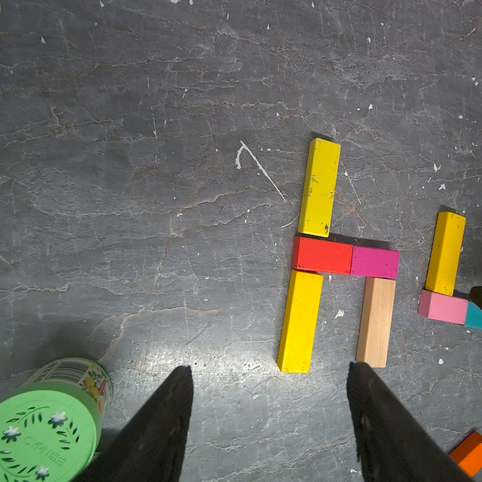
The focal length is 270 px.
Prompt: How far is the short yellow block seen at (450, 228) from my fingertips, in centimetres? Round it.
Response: 31cm, roughly.

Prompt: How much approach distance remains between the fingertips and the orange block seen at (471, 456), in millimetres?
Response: Estimated 114mm.

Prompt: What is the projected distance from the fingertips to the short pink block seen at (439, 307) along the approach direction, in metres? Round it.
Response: Approximately 0.18m.

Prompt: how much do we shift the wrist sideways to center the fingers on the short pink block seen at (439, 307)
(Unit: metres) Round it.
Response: Just about 0.19m right.

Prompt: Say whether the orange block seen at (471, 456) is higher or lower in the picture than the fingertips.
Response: The orange block seen at (471, 456) is lower in the picture.

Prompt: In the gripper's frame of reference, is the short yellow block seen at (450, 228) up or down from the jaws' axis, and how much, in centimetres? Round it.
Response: The gripper's vertical error to the short yellow block seen at (450, 228), expressed in its own frame, is 5cm down.

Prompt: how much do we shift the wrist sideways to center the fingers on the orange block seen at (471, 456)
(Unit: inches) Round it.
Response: Roughly 10in right for the orange block seen at (471, 456).

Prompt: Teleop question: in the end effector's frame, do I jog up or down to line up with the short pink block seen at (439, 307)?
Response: For pointing at the short pink block seen at (439, 307), the required vertical shift in the tool frame is down.

